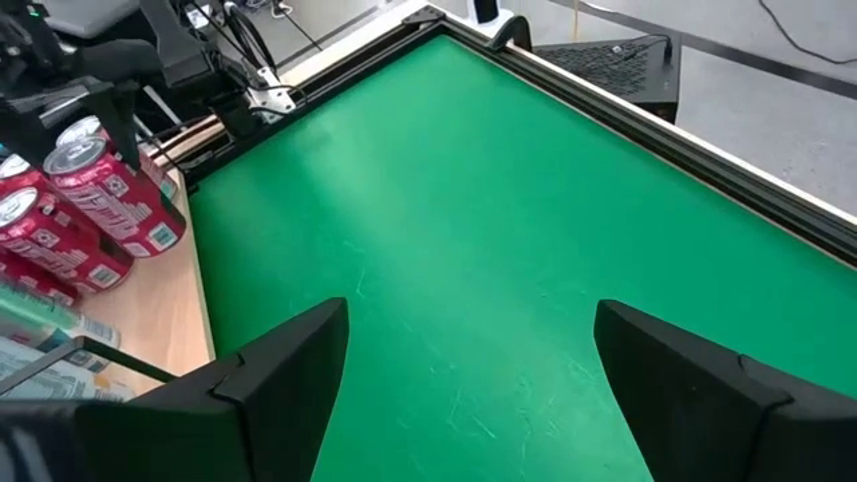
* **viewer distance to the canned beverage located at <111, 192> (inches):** 16.6
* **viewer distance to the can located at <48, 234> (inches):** 16.7
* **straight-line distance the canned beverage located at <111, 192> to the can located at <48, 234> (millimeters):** 77
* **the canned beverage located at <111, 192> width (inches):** 2.5
